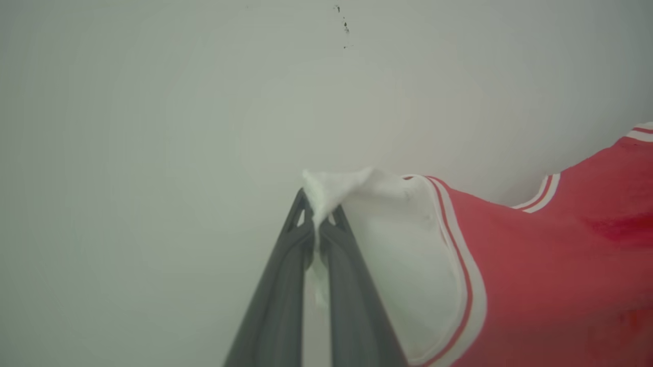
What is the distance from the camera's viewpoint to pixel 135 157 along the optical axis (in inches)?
9.81

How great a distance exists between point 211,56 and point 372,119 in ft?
0.566

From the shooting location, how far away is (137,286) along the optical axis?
273mm

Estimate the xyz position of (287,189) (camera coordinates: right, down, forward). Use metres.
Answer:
(-0.039, 0.016, 0.274)

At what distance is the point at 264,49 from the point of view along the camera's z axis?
0.245 metres

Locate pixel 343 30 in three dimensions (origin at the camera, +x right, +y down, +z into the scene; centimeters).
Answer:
(2.0, -14.6, 25.0)

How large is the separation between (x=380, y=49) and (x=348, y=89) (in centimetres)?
5.3

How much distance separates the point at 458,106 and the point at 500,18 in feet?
0.347

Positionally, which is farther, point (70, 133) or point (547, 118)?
point (547, 118)

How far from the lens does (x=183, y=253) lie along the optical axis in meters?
0.273

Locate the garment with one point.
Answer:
[550,264]

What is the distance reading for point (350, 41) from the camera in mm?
253

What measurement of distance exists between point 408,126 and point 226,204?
0.707 ft

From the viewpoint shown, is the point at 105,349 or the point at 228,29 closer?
the point at 228,29

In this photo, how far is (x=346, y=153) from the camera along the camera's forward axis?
274mm

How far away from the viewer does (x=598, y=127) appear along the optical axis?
30.5 cm

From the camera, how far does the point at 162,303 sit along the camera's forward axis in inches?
11.03
